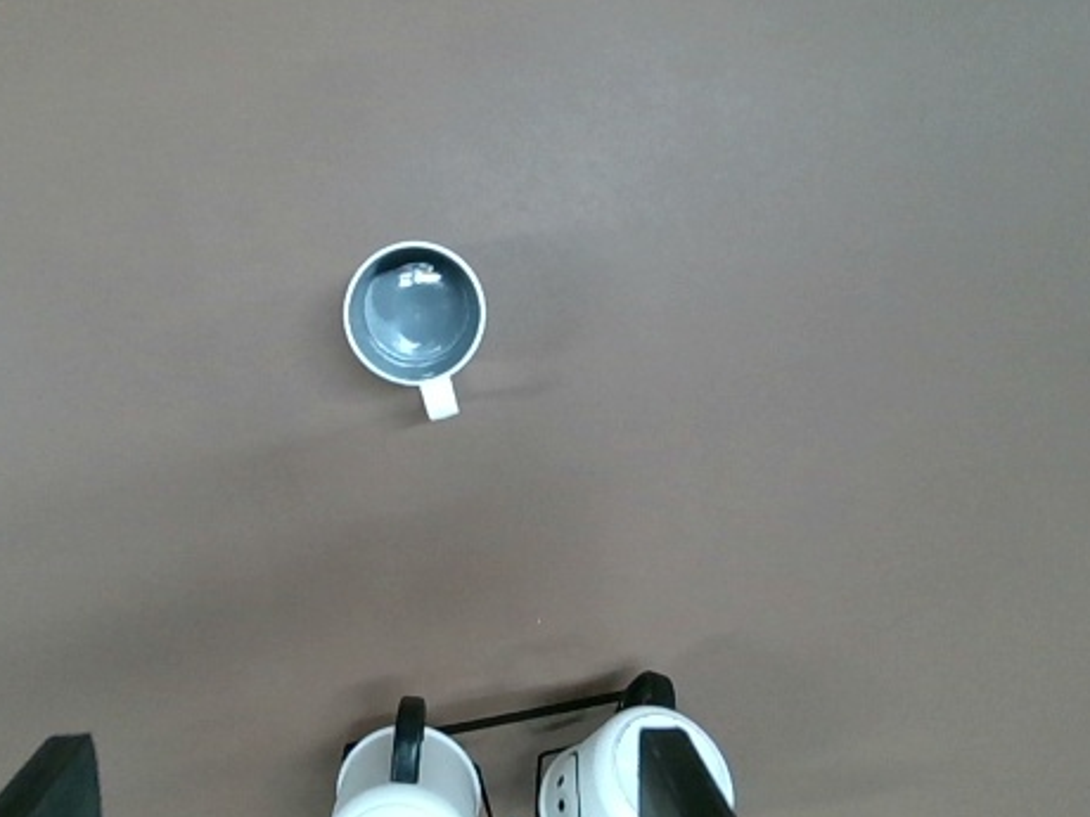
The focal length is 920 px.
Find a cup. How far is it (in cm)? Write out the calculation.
Position in the image: (415, 304)
Edge pixels: (380, 374), (468, 266)
Apparent size = sqrt((468 - 380)^2 + (374 - 266)^2) = 139 px
True size: about 8.5 cm
Depth = focal length * true size / apparent size = 920 * 8.5 / 139 = 56.3 cm
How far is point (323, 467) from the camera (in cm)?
63.7
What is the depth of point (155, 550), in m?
0.648
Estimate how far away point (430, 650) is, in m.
0.656
